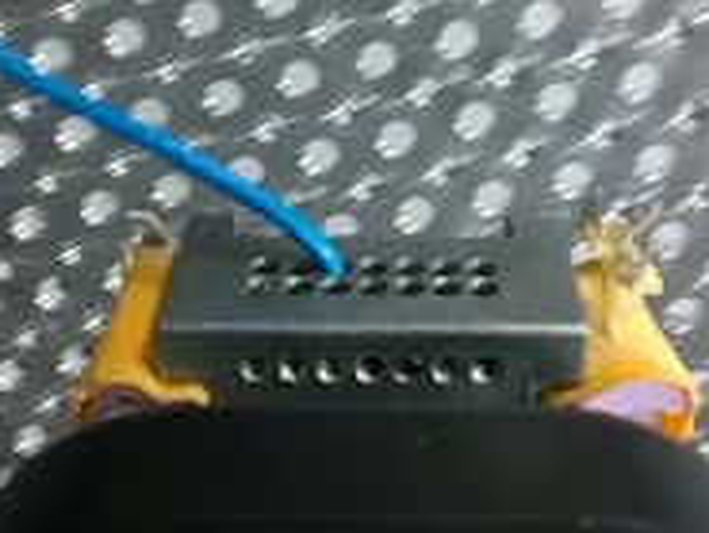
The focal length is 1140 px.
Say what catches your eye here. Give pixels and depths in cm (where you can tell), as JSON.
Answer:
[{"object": "dark grey connector", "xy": [377, 304], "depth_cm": 11.8}, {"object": "blue cable", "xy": [116, 120]}]

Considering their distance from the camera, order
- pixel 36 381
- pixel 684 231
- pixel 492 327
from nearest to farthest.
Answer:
pixel 492 327 < pixel 684 231 < pixel 36 381

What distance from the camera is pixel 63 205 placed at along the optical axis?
0.997 ft

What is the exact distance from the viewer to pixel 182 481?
83 mm

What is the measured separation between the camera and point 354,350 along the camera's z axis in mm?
116

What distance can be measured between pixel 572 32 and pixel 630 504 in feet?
0.678

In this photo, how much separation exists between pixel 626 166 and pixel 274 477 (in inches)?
8.43

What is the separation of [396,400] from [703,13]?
7.14 inches

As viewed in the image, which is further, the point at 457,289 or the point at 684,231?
the point at 684,231

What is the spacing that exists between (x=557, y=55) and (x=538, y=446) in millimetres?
202

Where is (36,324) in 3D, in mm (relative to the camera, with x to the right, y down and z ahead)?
(-87, 16, 317)

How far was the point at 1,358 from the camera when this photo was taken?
0.322 metres

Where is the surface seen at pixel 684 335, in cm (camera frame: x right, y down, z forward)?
(8.4, 1.8, 29.3)

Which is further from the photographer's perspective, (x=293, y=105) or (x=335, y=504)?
(x=293, y=105)

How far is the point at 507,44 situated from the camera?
0.900ft

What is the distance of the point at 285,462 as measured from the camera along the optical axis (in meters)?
0.084

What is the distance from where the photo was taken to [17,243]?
12.17 inches

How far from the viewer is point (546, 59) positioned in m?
0.274
